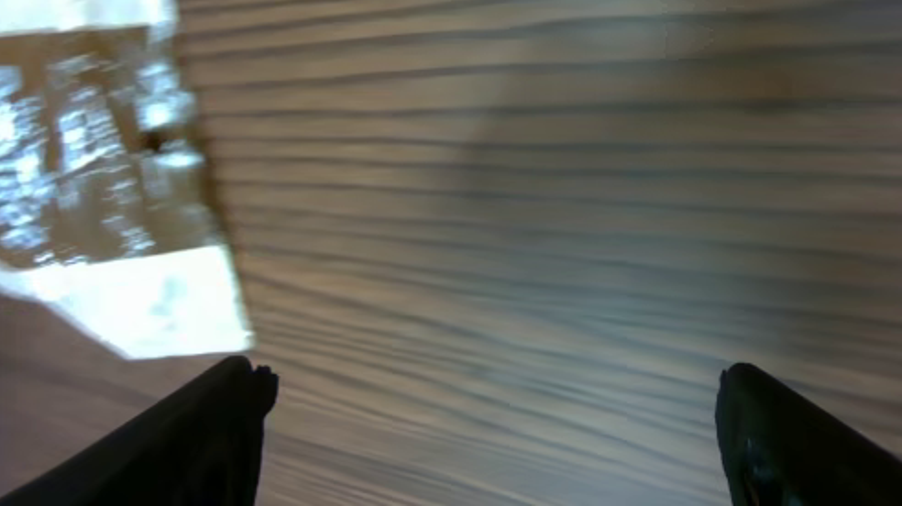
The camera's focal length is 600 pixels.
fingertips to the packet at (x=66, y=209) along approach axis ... 0.11 m
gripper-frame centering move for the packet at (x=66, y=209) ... left by 0.16 m, down by 0.03 m
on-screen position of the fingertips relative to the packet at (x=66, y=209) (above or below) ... below
